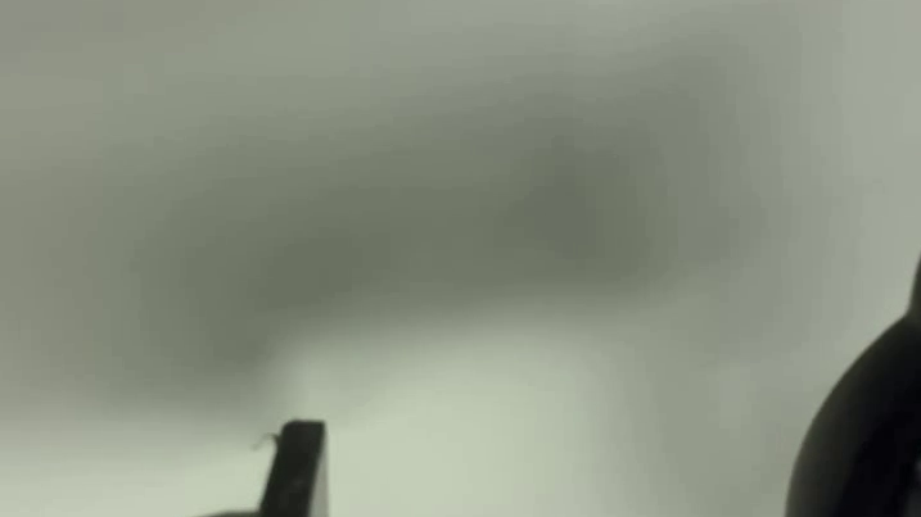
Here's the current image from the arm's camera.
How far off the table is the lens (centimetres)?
16.9 centimetres.
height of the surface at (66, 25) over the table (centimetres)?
0.0 centimetres.
